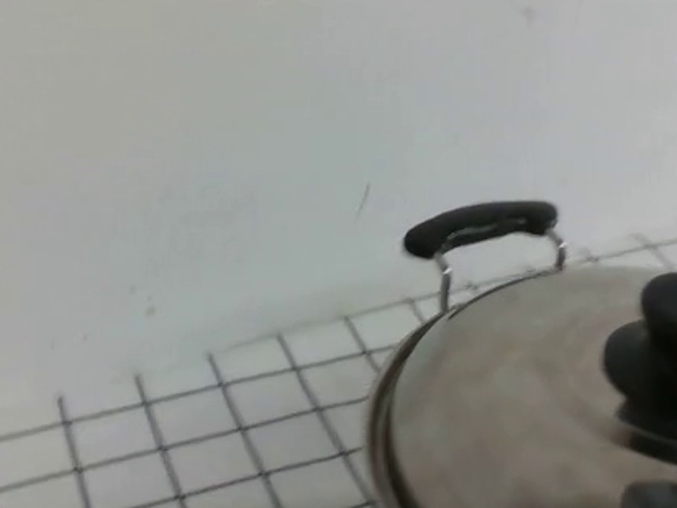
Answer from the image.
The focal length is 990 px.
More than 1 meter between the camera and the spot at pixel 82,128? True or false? false
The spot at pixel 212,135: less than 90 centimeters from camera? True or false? true
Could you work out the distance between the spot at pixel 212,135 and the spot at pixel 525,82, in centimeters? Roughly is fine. 22 centimeters
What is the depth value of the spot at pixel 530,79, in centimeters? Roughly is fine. 67 centimeters
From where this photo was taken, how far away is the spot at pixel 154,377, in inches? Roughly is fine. 25 inches
